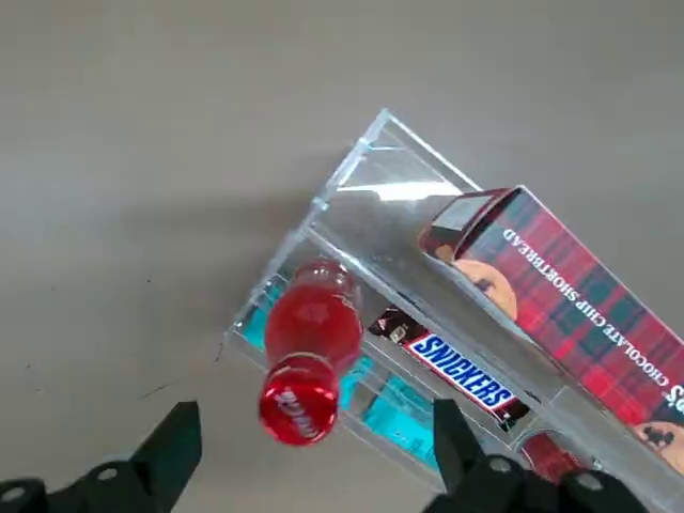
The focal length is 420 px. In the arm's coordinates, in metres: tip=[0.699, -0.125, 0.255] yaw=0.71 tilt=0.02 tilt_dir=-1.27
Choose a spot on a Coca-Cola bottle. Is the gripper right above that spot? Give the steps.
Coca-Cola bottle: at (307, 344)
Where the gripper would land: (320, 403)
Gap right in the picture ≈ -0.007 m
Gap up in the picture ≈ 0.013 m
Picture right, in the arm's axes = (cos(yaw), sin(yaw)) = (cos(0.71), sin(0.71)) = (0.758, 0.652)
Picture up, in the arm's axes = (-sin(yaw), cos(yaw)) = (-0.652, 0.758)
Move = gap right × picture right + gap up × picture up = -0.007 × (0.758, 0.652) + 0.013 × (-0.652, 0.758) = (-0.014, 0.005) m
New position = tip + move = (0.699, -0.125) + (-0.014, 0.005) = (0.685, -0.120) m
Distance to move = √((-0.014)² + 0.005²) = 0.015 m
Lined up (within 0.02 m)? 0.015 < 0.02, so yes
